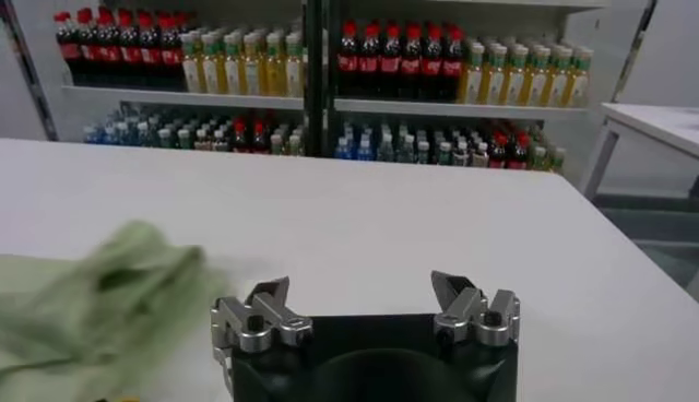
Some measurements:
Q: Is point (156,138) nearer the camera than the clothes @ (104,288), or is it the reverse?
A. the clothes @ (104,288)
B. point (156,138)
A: A
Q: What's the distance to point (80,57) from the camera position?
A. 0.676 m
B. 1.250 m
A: B
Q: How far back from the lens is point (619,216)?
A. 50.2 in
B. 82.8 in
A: B
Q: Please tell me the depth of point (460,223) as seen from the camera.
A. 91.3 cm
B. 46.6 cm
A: B
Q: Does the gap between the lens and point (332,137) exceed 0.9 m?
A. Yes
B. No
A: A
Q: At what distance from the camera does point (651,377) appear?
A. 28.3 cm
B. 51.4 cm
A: A
